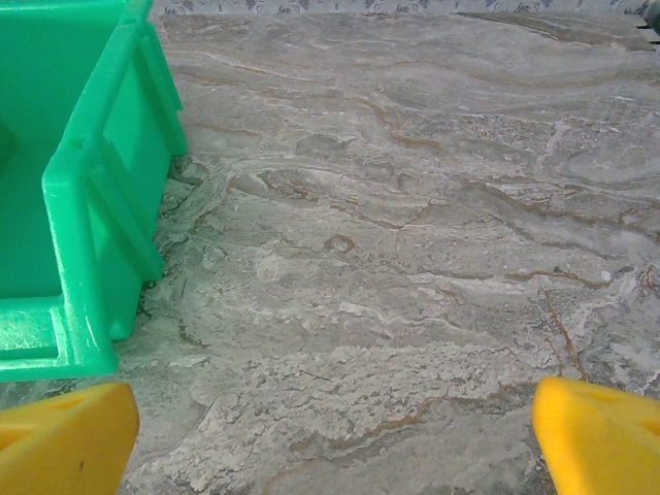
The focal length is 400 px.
range offset pixel (513, 70) behind pixel (132, 315): 11.9 cm.
farther from camera (pixel (189, 338) vs pixel (374, 187)): Pixel (374, 187).
camera-to-pixel (462, 121) distance: 25.7 cm.
more distant of pixel (177, 126) / pixel (355, 430): Pixel (177, 126).
